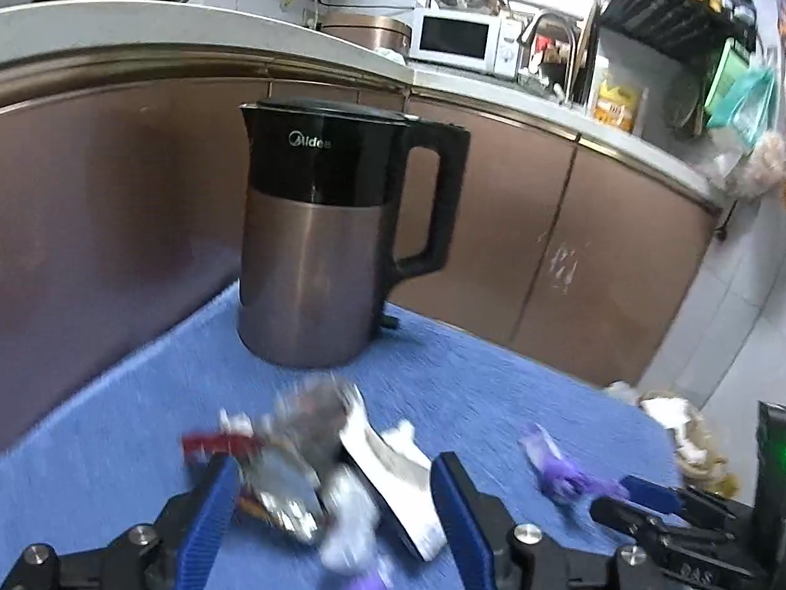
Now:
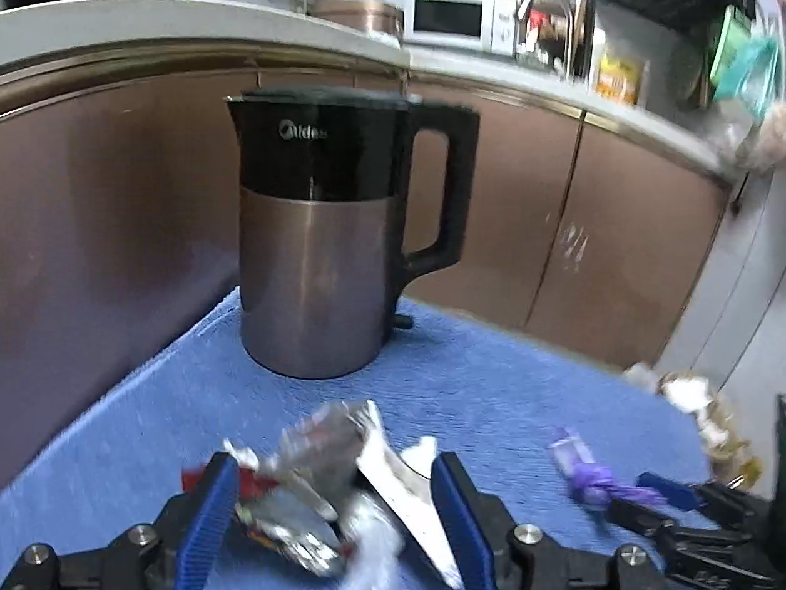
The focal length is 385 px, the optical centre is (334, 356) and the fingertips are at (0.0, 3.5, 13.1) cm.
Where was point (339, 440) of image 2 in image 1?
[326, 407]
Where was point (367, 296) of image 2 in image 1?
[358, 297]
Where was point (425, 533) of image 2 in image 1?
[401, 509]
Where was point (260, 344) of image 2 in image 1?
[256, 336]
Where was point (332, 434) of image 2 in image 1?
[320, 402]
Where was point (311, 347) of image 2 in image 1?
[303, 341]
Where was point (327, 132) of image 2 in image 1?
[331, 142]
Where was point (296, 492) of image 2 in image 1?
[284, 455]
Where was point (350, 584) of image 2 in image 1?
[329, 547]
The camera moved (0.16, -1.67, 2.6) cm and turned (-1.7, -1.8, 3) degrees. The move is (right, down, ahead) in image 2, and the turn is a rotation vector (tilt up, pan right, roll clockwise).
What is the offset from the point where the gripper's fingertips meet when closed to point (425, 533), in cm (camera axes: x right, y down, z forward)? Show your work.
Same point in image 1: (401, 509)
Lens distortion: too large to triangulate
Depth: about 19.9 cm
Right of the camera: about 5.2 cm
Down from the camera: about 10.1 cm
From the fingertips = (right, down, depth) - fingertips = (5.2, 10.1, 19.9) - (0.0, 3.5, 13.1) = (5.2, 6.6, 6.8) cm
Would closing now pinch that exact spot? no
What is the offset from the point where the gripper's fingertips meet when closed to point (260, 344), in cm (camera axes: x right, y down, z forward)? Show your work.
Same point in image 1: (256, 336)
Lens distortion: small
Without the rotation = (256, 336) rotated by (1.7, 1.8, -3) degrees = (267, 328)
Parallax in y = 328 - 344 = -16 px
Pixels from centre = 328 - 356 = -28 px
Depth = (focal length * move down - pixels from centre * move ahead) / parallax = (385 * (-1.67) - (-28) * 2.6) / (-16) = (-642.95 - (-72.8)) / (-16) = -570.15 / (-16) = 35.6 cm
Right of the camera: about -7.0 cm
Down from the camera: about -1.1 cm
From the fingertips = (right, down, depth) - fingertips = (-7.0, -1.1, 35.6) - (0.0, 3.5, 13.1) = (-7.0, -4.6, 22.5) cm
Would closing now pinch that exact spot? no
